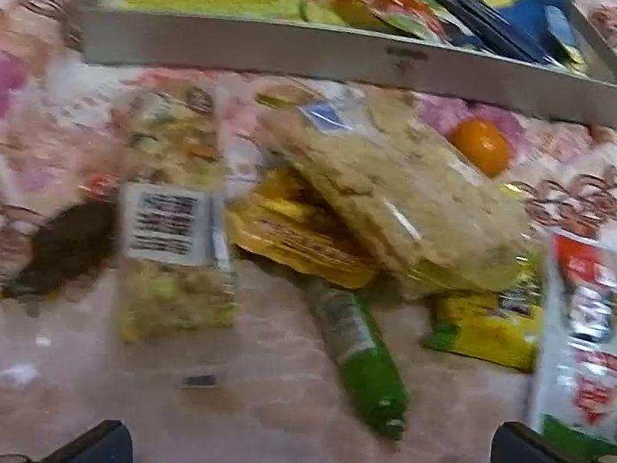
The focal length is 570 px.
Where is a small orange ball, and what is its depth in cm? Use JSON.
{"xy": [473, 137], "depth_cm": 26.8}
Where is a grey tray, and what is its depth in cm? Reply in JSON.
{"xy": [118, 34], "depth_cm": 27.4}
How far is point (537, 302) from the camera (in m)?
0.217
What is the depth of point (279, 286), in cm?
20.9
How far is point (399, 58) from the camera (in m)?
0.292
